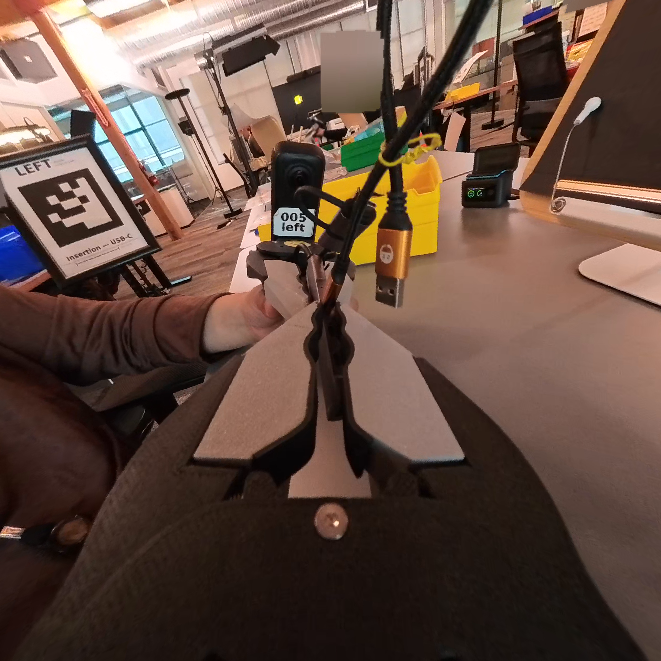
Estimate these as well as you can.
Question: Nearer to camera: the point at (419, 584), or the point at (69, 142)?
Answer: point at (419, 584)

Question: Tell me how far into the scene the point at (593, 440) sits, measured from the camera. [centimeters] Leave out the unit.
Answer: 18.2

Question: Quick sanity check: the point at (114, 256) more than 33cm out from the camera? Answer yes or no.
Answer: Yes

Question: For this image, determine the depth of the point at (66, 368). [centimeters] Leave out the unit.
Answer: 35.8

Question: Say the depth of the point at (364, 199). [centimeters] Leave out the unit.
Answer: 10.4

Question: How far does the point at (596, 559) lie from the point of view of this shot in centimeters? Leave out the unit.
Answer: 14.0

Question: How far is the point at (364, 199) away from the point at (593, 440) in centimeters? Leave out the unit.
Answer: 21.4

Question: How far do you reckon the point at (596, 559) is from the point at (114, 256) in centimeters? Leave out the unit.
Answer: 95.7

